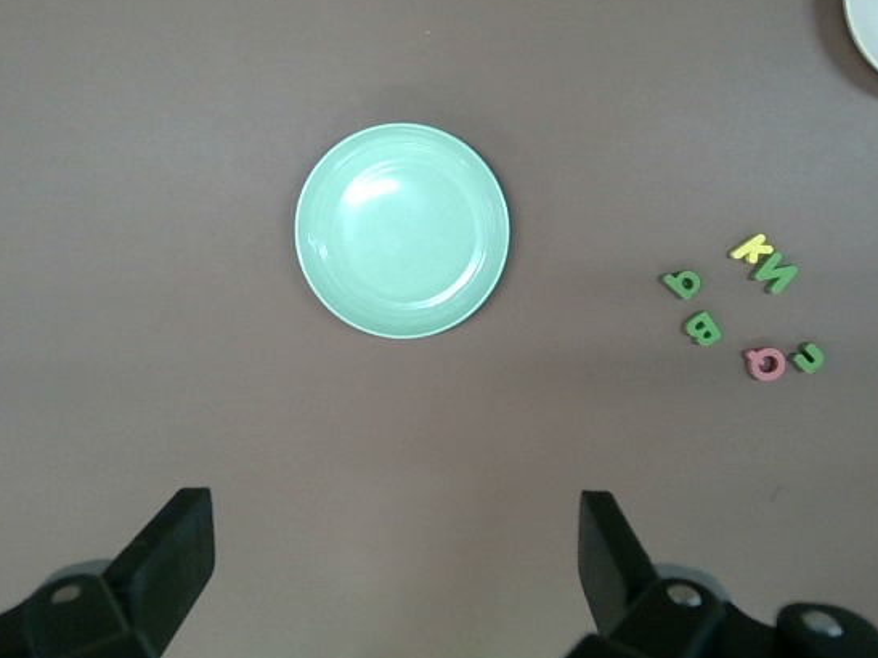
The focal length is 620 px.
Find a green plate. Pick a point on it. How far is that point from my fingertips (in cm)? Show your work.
Where the fingertips would meet: pixel (396, 526), depth ≈ 16.4 cm
Green plate: pixel (403, 215), depth ≈ 59.7 cm
Ahead = object depth - fingertip depth = 59.7 - 16.4 = 43.3 cm
Right of the fingertips ≈ -2.0 cm
Down from the fingertips ≈ -13.4 cm
Distance = sqrt(ahead^2 + right^2 + down^2) = sqrt(43.3^2 + (-2.0)^2 + (-13.4)^2) = 45.4 cm
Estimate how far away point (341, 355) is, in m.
0.623
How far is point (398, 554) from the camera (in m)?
0.651
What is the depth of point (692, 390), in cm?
61.5
